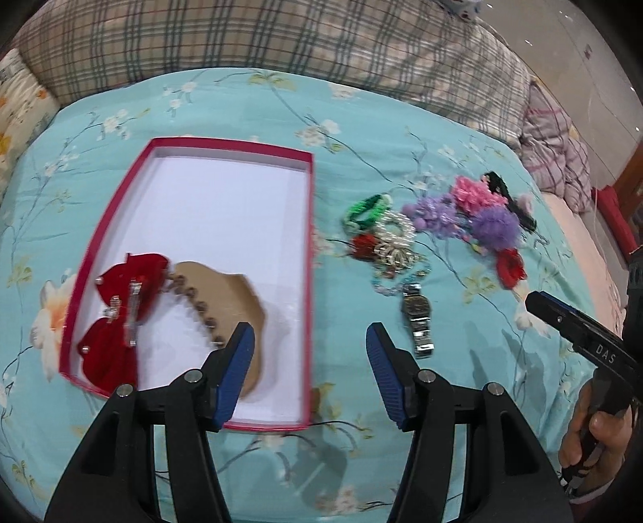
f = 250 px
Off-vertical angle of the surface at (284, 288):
90°
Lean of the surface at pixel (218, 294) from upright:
83°
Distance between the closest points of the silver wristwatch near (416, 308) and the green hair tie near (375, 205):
2.9 inches
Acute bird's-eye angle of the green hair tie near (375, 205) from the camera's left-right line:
52°
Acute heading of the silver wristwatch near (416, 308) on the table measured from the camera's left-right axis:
87°
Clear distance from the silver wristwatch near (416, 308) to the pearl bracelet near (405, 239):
1.7 inches
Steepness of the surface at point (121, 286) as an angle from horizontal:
21°
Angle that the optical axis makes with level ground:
57°
